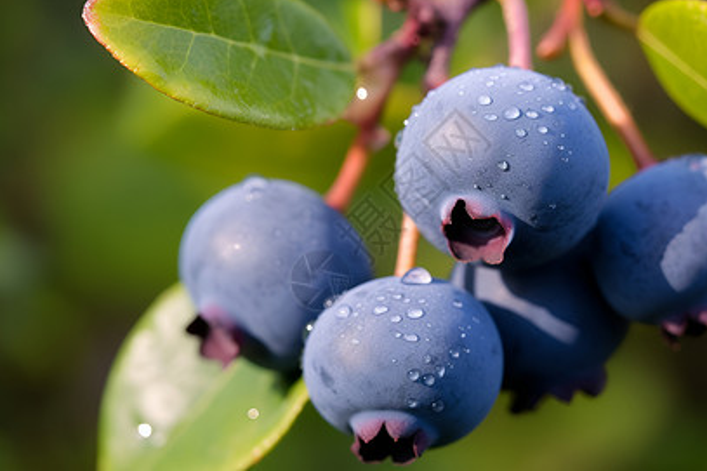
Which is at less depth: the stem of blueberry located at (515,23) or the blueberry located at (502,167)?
blueberry

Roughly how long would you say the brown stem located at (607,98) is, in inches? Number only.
0.5

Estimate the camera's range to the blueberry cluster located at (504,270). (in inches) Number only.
4.0

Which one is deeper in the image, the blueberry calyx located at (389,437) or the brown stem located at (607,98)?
brown stem

